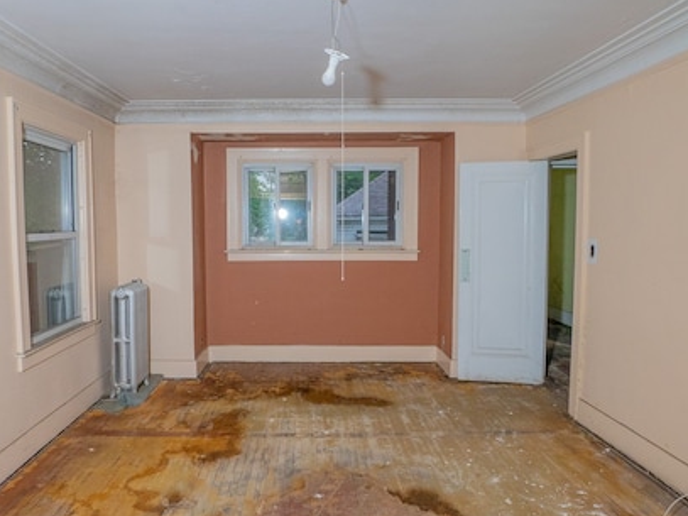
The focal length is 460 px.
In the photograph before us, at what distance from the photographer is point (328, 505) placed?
234 centimetres

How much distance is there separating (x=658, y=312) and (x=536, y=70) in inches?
66.2

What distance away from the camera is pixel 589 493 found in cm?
251

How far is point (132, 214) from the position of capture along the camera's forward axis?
3.94 meters

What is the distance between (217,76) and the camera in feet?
10.0

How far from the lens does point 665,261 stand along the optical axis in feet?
8.43

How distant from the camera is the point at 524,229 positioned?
12.9 ft

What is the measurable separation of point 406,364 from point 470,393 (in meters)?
0.86

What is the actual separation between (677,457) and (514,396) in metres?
1.36

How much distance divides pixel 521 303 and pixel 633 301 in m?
1.20

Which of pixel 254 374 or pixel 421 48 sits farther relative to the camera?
pixel 254 374

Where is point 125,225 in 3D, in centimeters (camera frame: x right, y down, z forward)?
(-195, -29, 396)

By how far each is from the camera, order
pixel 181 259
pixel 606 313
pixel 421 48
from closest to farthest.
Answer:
1. pixel 421 48
2. pixel 606 313
3. pixel 181 259

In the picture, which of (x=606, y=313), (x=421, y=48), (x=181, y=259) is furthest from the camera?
(x=181, y=259)

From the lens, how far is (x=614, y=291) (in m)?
2.98

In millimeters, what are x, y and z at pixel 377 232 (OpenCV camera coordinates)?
(338, -272, 4710)

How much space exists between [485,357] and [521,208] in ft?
4.37

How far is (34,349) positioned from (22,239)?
2.21 feet

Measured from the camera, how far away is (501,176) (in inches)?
155

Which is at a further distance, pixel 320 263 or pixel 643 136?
pixel 320 263

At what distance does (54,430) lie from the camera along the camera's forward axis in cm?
295

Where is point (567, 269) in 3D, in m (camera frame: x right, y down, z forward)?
(3.01, 0.14, 6.33)

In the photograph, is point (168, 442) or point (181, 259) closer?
point (168, 442)
